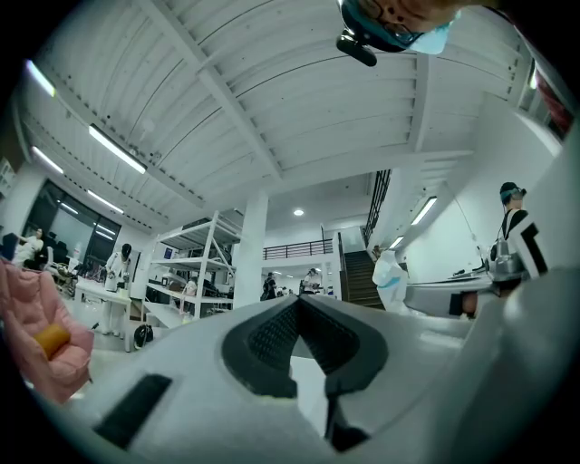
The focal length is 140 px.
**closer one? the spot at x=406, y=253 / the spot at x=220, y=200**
the spot at x=220, y=200

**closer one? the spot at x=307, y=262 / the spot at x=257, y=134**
the spot at x=257, y=134

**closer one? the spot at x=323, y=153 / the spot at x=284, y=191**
the spot at x=323, y=153

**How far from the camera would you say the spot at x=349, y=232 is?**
7.11 meters

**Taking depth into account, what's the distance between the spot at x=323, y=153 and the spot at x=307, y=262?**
5.71 meters

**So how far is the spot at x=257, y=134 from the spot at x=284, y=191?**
0.92 meters

